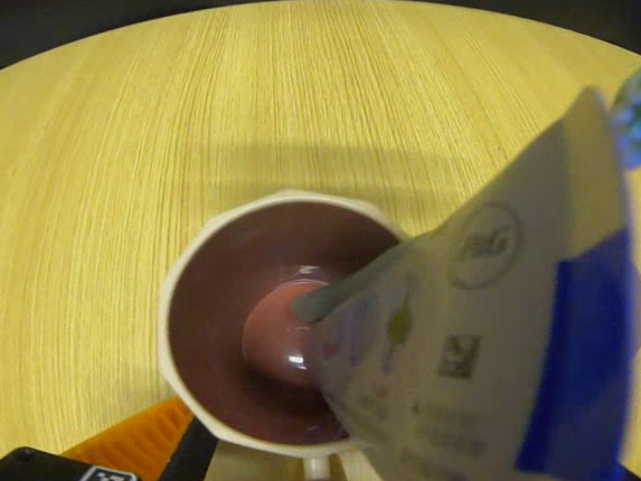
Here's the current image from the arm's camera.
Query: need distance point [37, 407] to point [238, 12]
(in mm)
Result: 467 mm
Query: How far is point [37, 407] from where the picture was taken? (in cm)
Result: Roughly 16.2 cm.
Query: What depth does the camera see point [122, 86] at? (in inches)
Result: I'd say 11.2 in.
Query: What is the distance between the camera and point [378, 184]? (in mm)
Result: It's 236 mm away.
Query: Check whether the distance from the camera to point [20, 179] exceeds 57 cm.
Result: No.
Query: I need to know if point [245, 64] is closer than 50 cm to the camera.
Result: Yes.
